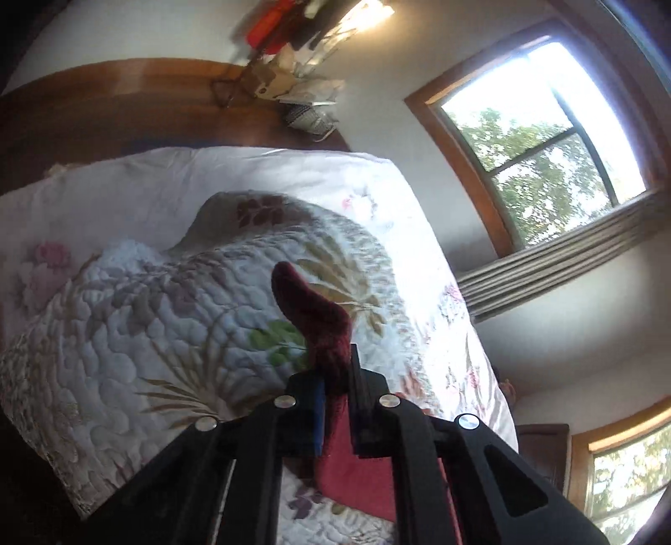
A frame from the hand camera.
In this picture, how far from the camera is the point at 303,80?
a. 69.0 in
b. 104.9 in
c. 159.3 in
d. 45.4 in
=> a.
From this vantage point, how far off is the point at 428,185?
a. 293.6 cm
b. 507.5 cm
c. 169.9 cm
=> c.
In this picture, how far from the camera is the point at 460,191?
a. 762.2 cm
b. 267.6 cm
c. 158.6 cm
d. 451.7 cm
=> c.
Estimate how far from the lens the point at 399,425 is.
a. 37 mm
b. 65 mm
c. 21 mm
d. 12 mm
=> b.
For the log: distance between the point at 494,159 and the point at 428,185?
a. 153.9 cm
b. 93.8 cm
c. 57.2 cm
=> c.
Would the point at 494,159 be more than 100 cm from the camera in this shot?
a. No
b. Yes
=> b.
